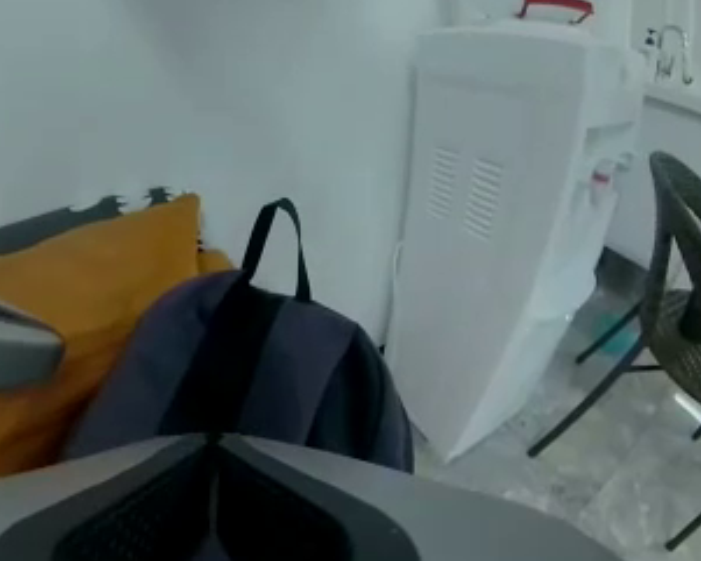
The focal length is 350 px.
**How far does the camera sit from the spot at pixel (x=289, y=91)?**
18.6 inches

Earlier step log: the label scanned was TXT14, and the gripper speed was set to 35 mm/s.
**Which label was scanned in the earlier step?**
The label scanned was TXT14.

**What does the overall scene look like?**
It is an indoor room with pale walls and a grey tiled floor. A dark backpack rests by an orange cushion, with a tall white water dispenser beside it. A dark chair stands at the right, and a tap and counter are visible behind it.

**please estimate depth for the spot at pixel (x=436, y=350)**
29.2 inches

**What's the range from the camera to the backpack at (x=241, y=359)?**
7.8 inches

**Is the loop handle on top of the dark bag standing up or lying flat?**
The loop handle is standing up.

